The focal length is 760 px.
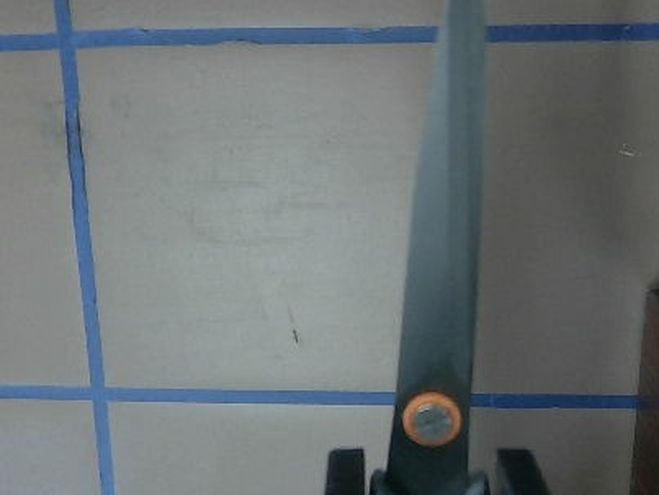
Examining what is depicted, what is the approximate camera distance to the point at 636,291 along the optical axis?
1.564 feet

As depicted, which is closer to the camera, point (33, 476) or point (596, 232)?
point (596, 232)

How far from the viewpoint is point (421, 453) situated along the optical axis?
0.14 metres

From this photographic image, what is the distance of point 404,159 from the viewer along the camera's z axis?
46.9 cm

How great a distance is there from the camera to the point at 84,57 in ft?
1.54

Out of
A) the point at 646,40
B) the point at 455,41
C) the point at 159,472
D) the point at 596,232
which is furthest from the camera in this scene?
the point at 159,472

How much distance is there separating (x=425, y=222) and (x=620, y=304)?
38.7 centimetres

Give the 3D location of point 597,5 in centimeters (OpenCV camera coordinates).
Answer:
(15.9, -14.3, 43.5)

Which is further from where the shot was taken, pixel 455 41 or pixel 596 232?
pixel 596 232

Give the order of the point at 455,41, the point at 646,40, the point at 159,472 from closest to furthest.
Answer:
the point at 455,41, the point at 646,40, the point at 159,472

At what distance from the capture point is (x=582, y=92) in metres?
0.45

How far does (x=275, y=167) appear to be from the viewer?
47.8 centimetres

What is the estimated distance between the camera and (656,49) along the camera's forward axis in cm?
43.8

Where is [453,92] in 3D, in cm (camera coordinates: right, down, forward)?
(2.1, -2.6, 12.6)

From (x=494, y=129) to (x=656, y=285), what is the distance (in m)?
0.14

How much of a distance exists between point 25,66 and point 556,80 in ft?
1.07

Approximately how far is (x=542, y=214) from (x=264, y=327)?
0.20 meters

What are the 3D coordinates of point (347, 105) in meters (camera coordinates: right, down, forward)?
(0.011, -0.088, 0.464)

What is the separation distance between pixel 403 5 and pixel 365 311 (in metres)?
0.20

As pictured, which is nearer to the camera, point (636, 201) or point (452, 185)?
point (452, 185)

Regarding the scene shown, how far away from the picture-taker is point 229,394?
0.52 meters

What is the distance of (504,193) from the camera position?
46.9 centimetres

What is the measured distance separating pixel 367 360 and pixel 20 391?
9.42 inches
